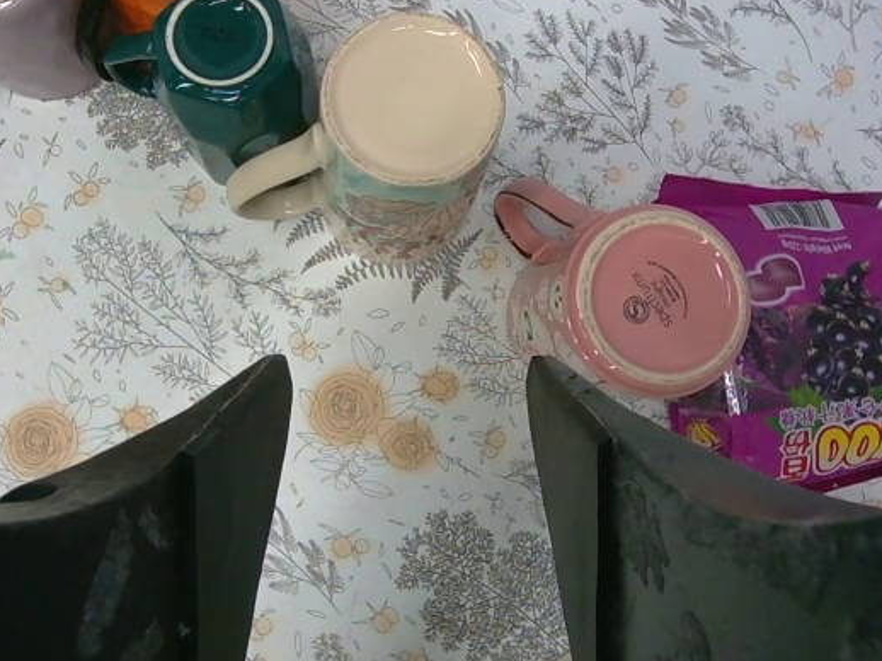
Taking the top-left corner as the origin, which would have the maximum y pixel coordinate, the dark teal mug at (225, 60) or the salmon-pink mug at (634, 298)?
the salmon-pink mug
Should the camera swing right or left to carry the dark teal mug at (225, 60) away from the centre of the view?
right
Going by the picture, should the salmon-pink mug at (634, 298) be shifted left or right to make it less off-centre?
left
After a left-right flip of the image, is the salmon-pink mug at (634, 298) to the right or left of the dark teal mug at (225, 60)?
left
